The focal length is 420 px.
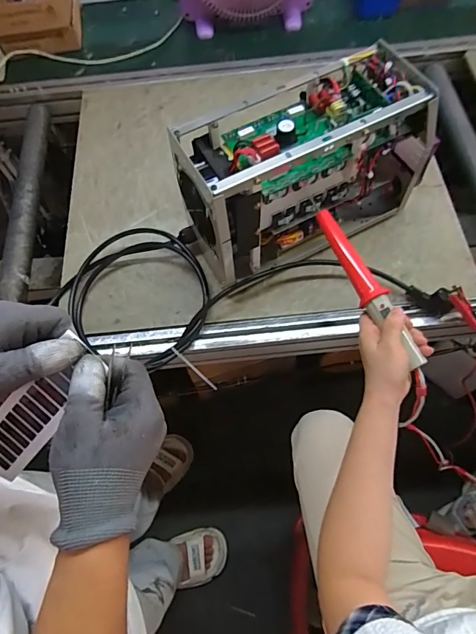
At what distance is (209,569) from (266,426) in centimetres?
41.1

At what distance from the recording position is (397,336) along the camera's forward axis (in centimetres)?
50.0

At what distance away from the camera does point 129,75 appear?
0.945m

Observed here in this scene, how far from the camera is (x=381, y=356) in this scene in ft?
1.638

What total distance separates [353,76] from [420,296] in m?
0.332

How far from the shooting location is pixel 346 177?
60.0 centimetres

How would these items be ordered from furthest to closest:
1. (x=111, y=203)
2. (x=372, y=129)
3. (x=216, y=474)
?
(x=216, y=474), (x=111, y=203), (x=372, y=129)

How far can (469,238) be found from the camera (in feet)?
3.217

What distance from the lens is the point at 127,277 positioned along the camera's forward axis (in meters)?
0.725

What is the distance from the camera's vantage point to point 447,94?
87.1 centimetres

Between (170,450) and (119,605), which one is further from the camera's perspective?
(170,450)

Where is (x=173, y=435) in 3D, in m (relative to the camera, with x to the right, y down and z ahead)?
(-0.195, 0.355, 1.270)

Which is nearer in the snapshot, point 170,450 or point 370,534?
point 370,534

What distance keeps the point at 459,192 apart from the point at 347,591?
1.355 meters

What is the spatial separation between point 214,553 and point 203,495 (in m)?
0.151

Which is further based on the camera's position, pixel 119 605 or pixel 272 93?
pixel 272 93

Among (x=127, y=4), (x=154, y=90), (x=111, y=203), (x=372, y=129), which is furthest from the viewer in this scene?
(x=127, y=4)

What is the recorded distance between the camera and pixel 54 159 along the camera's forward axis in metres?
1.306

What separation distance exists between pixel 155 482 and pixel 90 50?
3.559ft

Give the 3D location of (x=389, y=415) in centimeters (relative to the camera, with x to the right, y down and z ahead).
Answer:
(17.6, 11.5, 49.2)

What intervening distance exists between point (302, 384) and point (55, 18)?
1.129m

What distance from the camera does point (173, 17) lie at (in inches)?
39.27

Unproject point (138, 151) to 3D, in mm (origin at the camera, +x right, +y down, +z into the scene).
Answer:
(-203, -336, 857)
